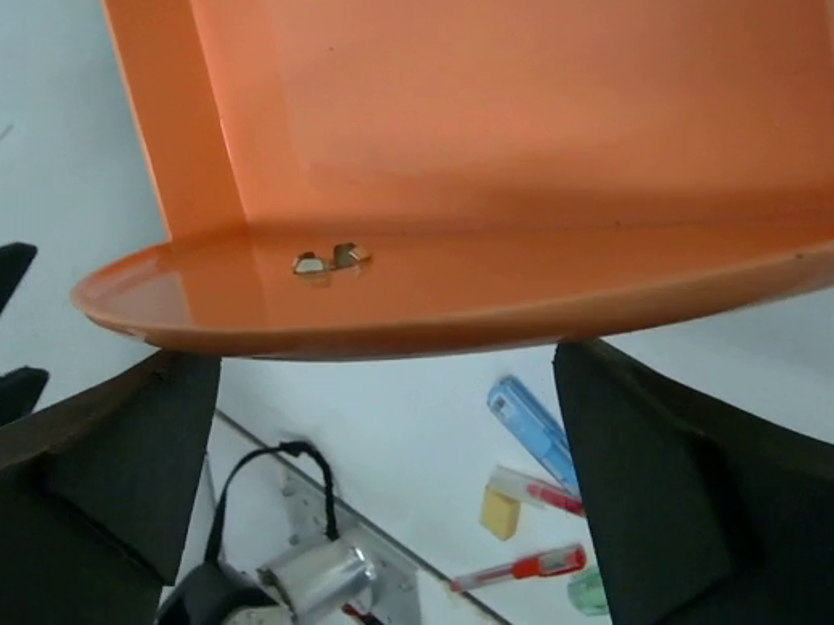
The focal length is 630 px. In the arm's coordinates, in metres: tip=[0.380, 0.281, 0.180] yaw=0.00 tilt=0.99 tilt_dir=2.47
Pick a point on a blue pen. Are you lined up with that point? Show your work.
Blue pen: at (513, 404)
Spot straight below the gripper: (733, 209)
Offset right in the picture ≈ -0.102 m
Offset up in the picture ≈ -0.136 m
Picture right, in the arm's axes = (cos(yaw), sin(yaw)) = (cos(0.00), sin(0.00)) = (1.000, 0.000)
Picture up, in the arm's axes = (-sin(yaw), cos(yaw)) = (0.000, 1.000)
Move = offset right × picture right + offset up × picture up = -0.102 × (1.000, 0.000) + (-0.136) × (0.000, 1.000) = (-0.102, -0.136) m
New position = tip + move = (0.380, 0.281) + (-0.102, -0.136) = (0.278, 0.145) m
Length of the move = √((-0.102)² + (-0.136)²) = 0.170 m
Lined up (within 0.02 m)? 0.170 ≥ 0.02, so no
